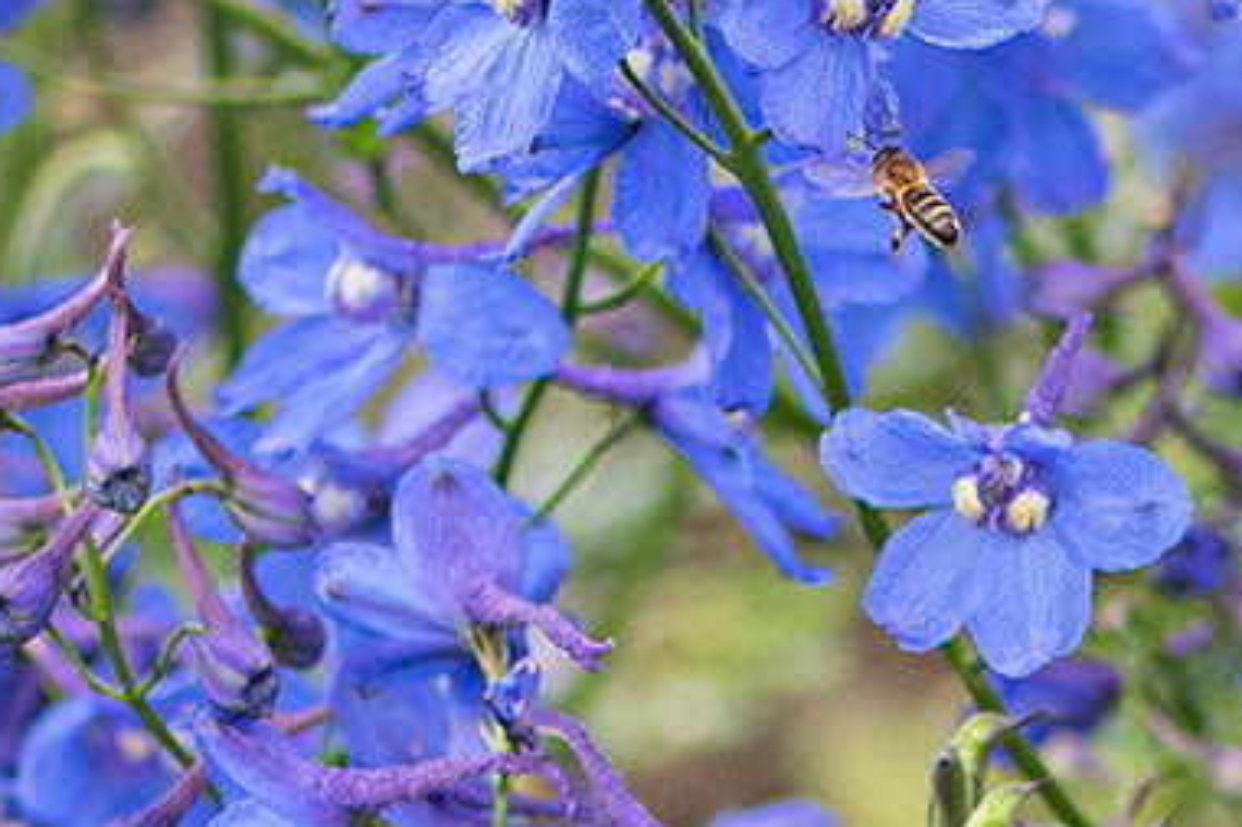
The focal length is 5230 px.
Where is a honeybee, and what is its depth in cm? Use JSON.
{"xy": [900, 187], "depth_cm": 48.8}
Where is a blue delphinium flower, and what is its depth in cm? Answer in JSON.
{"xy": [998, 527], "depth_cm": 49.1}
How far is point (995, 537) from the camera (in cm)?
49.0
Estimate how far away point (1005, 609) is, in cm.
48.6
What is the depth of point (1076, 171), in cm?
56.3
